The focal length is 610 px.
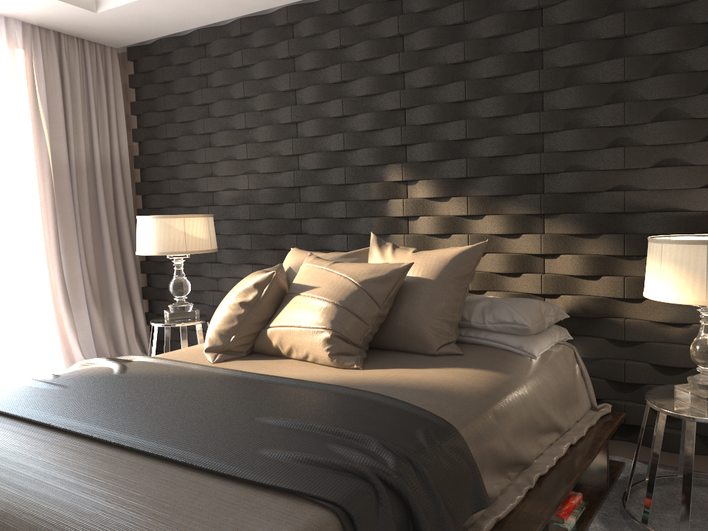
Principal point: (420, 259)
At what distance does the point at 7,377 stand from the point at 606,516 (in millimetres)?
3692

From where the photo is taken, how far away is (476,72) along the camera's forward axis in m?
3.14

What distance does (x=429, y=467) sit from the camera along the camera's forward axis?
64.4 inches

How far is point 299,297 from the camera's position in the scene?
8.34 feet

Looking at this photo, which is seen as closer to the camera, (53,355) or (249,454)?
(249,454)

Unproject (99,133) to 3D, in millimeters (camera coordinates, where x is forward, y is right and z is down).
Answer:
(4470, -2363, -929)

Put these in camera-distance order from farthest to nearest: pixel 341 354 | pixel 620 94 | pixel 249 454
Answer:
pixel 620 94
pixel 341 354
pixel 249 454

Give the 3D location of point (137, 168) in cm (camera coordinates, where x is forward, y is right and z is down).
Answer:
(458, -213, -69)

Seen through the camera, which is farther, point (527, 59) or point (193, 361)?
point (527, 59)

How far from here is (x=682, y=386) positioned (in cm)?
235

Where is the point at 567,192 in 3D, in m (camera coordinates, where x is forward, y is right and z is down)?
(2.93, 0.71, -0.32)

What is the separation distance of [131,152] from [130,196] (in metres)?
0.36

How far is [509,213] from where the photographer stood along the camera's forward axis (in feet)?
10.2

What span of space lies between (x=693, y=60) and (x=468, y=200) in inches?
47.8

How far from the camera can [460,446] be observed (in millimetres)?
1784

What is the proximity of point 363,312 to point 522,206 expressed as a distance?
1.07 metres

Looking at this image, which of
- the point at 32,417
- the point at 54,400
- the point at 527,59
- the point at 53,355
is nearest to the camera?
the point at 32,417

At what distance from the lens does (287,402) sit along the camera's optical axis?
1919 millimetres

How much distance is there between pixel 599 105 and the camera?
2.83 meters

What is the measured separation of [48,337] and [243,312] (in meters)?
2.23

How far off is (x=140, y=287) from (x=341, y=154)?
213 cm

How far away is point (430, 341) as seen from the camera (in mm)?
2530

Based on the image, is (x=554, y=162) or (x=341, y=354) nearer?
(x=341, y=354)
